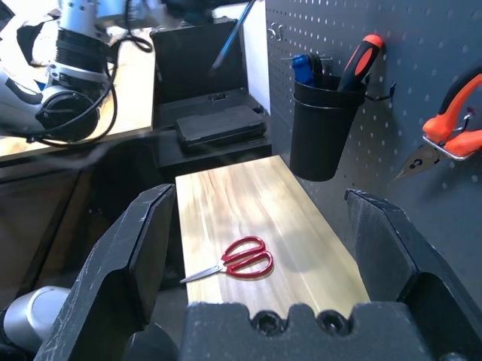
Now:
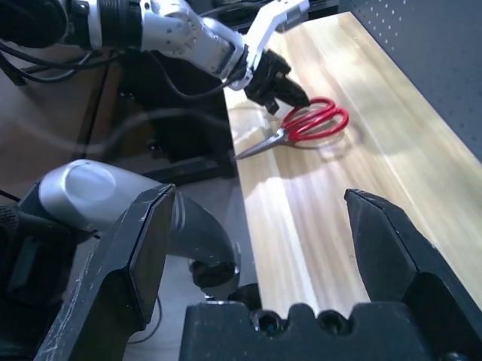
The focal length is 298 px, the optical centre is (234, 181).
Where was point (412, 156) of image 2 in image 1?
[320, 272]
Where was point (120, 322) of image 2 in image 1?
on the gripper
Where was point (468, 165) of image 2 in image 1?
[359, 279]
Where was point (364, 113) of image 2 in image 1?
[286, 238]
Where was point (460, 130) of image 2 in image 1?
[352, 251]
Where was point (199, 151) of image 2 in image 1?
hidden
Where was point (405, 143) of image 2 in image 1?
[315, 262]
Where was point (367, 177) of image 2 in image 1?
[287, 292]
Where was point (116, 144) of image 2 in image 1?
[76, 256]
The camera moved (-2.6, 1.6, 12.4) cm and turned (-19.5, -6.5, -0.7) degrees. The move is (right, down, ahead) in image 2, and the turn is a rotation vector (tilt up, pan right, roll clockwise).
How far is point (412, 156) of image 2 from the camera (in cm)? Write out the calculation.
Match in image 1: (320, 272)
Lens distortion: small
With the camera's turn undone = (320, 272) rotated by (19.5, 6.5, 0.7) degrees = (353, 170)
Parallax in x = 353 − 412 = -59 px
Pixels from centre = 353 − 234 = 119 px
Depth = (focal length × move right − pixels from centre × move ahead) ÷ parallax = (298 × (-2.6) − 119 × 12.4) ÷ (-59) = (-774.8 − 1475.6) ÷ (-59) = -2250.4 ÷ (-59) = 38.1 cm
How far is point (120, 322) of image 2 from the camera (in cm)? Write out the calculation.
Match in image 1: it moves with the camera, so can't triangulate
Depth by eye ≈ 8.2 cm
